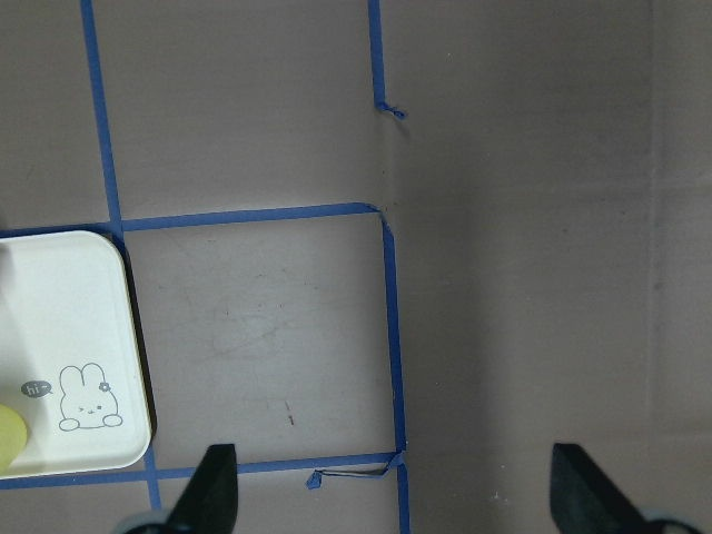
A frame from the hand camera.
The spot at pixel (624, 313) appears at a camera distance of 0.48m.
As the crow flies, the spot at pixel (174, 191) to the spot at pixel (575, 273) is 0.37m.
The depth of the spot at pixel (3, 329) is 0.47m.
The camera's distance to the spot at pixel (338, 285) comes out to 0.47m.
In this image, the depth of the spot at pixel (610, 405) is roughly 0.49m.
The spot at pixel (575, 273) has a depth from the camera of 0.47m.
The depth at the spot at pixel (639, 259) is 0.47m.
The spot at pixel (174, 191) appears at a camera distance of 0.45m.
